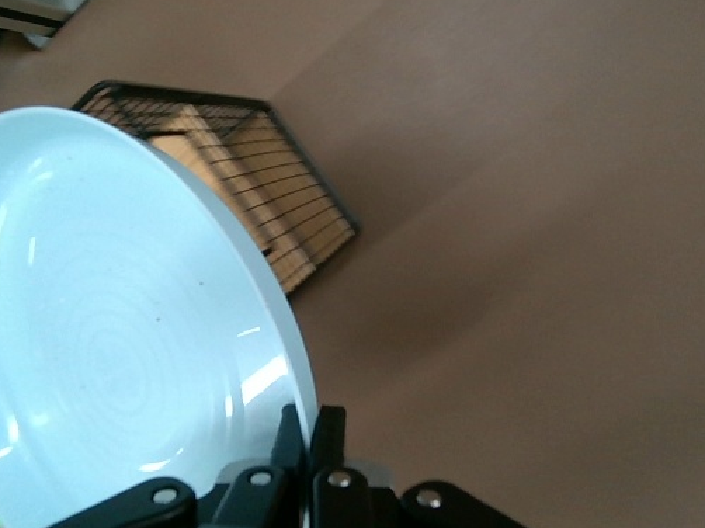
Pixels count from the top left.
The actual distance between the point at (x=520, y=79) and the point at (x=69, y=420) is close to 0.432 meters.
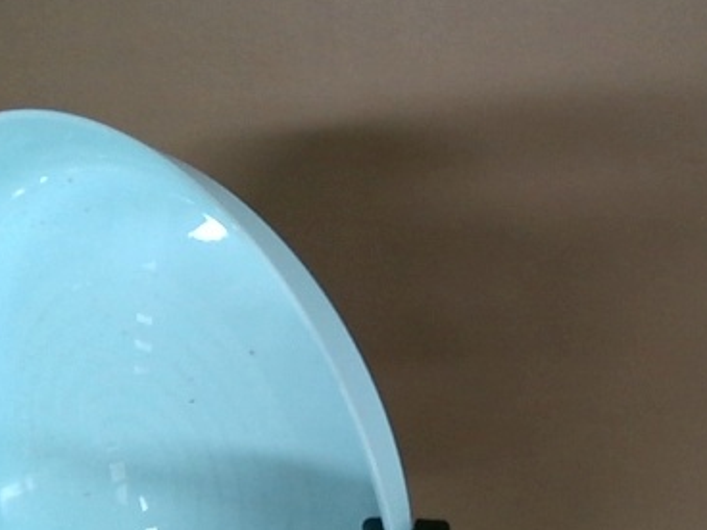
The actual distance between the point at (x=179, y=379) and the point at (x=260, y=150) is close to 0.219 meters.
